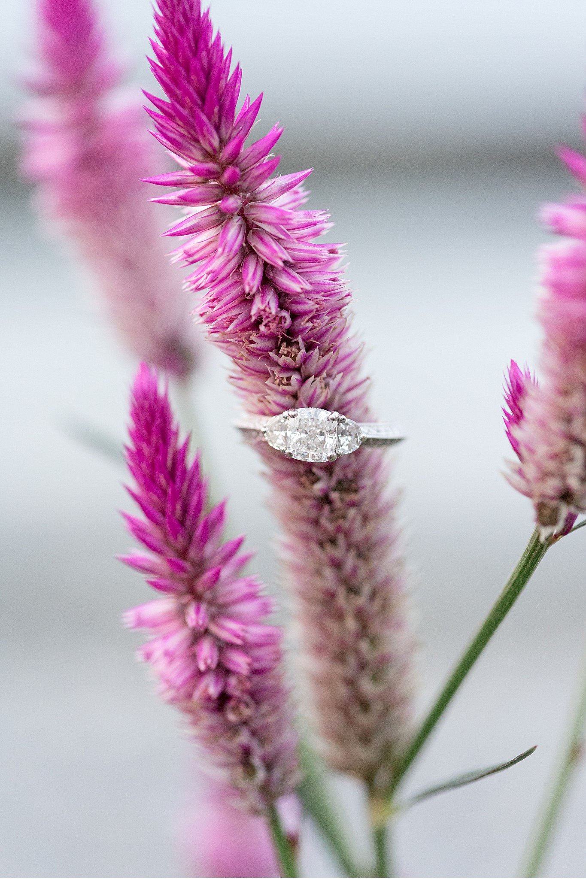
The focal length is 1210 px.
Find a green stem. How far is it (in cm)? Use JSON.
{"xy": [475, 650], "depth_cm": 14.3}
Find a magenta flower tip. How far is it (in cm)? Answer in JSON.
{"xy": [205, 613], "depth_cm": 14.4}
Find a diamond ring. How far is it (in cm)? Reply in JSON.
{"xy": [315, 433], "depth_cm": 13.6}
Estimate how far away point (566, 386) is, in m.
0.121
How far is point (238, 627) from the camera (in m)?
0.143
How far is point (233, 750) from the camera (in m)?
0.152
